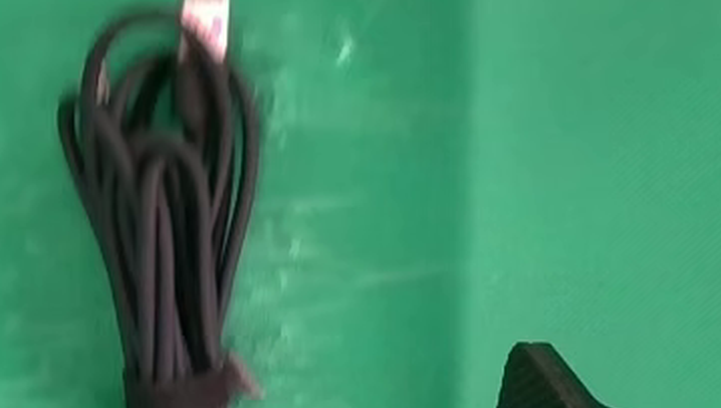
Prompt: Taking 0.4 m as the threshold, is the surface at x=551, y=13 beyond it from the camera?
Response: no

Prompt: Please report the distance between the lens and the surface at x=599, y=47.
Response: about 0.235 m

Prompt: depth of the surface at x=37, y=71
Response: about 0.210 m

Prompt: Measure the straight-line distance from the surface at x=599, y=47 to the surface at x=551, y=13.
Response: about 0.015 m

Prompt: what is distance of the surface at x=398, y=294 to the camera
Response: about 0.234 m

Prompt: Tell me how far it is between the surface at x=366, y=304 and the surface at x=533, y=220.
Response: about 0.047 m

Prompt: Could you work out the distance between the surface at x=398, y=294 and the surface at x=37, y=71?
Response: about 0.108 m

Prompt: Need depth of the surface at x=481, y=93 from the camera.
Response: about 0.231 m

